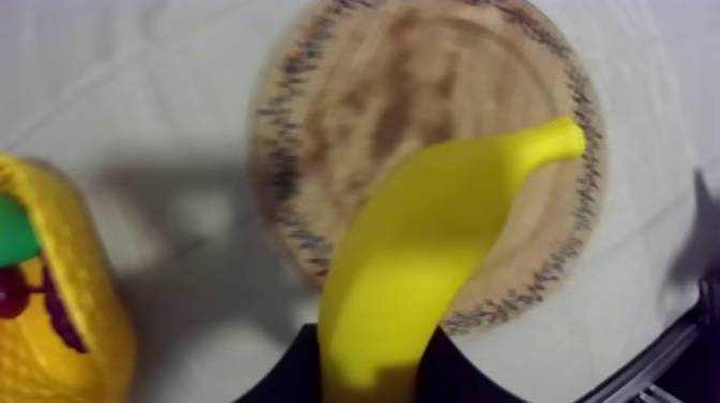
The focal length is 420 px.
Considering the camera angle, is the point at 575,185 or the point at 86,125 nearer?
the point at 86,125

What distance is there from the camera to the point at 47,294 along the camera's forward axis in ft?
0.850

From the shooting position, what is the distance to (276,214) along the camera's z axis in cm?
33.4

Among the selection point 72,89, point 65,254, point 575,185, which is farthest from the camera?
point 575,185

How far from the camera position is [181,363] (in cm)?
33.9

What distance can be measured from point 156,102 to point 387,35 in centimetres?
20.6

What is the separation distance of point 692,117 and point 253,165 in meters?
0.510

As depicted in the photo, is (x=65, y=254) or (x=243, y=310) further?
(x=243, y=310)

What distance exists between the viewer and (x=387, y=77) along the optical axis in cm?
33.7

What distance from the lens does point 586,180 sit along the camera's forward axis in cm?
36.5

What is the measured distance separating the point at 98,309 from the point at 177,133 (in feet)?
0.523

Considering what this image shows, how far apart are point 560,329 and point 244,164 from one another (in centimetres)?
34.5

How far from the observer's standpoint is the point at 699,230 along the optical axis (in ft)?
1.303

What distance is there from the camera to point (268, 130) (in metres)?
0.327

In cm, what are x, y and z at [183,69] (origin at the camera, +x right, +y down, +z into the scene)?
(-15.0, -11.6, 31.8)

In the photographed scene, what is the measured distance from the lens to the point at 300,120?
330 millimetres

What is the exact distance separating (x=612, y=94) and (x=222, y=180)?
1.286 ft

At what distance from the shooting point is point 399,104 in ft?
1.116

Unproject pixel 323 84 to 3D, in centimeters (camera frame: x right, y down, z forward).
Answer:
(-3.0, -10.0, 33.1)

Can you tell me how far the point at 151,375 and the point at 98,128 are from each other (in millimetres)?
236

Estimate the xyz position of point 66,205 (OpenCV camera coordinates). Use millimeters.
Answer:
(-223, 0, 259)

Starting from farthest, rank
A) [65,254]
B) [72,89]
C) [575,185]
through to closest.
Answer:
[575,185] > [72,89] > [65,254]
